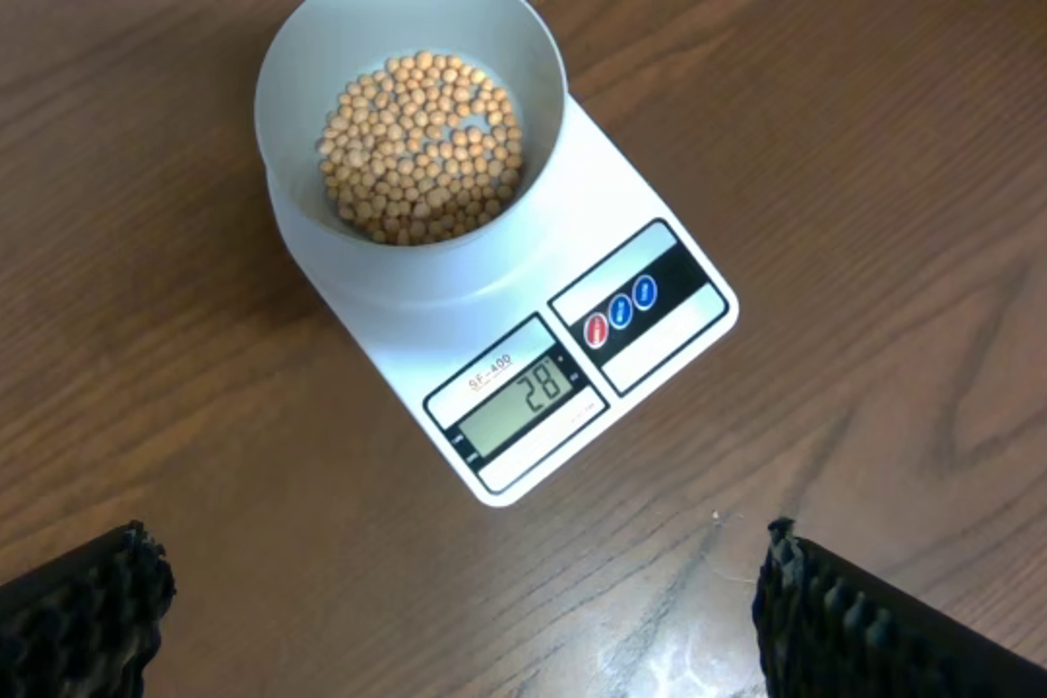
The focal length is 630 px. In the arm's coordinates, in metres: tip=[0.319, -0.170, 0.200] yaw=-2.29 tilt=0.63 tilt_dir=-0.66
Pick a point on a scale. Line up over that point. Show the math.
Scale: at (528, 322)
Spot straight below the gripper: (480, 499)
Error right in the image ≈ 0.021 m
Error up in the image ≈ 0.079 m
Image right, in the arm's axes = (cos(yaw), sin(yaw)) = (cos(-2.29), sin(-2.29)) = (-0.659, -0.752)
Image up, in the arm's axes = (-sin(yaw), cos(yaw)) = (0.752, -0.659)
Move = error right × image right + error up × image up = 0.021 × (-0.659, -0.752) + 0.079 × (0.752, -0.659) = (0.046, -0.068) m
Target = tip + move = (0.319, -0.170) + (0.046, -0.068) = (0.365, -0.238) m
Length of the move = √(0.046² + (-0.068)²) = 0.082 m
Lined up before moving (within 0.02 m)? 0.082 ≥ 0.02, so no
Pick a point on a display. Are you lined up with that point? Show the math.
Display: at (541, 386)
Spot straight below the gripper: (480, 499)
Error right in the image ≈ 0.027 m
Error up in the image ≈ 0.051 m
Image right, in the arm's axes = (cos(yaw), sin(yaw)) = (cos(-2.29), sin(-2.29)) = (-0.659, -0.752)
Image up, in the arm's axes = (-sin(yaw), cos(yaw)) = (0.752, -0.659)
Move = error right × image right + error up × image up = 0.027 × (-0.659, -0.752) + 0.051 × (0.752, -0.659) = (0.021, -0.054) m
Target = tip + move = (0.319, -0.170) + (0.021, -0.054) = (0.340, -0.224) m
Length of the move = √(0.021² + (-0.054)²) = 0.058 m
Lined up (within 0.02 m)? 0.058 ≥ 0.02, so no
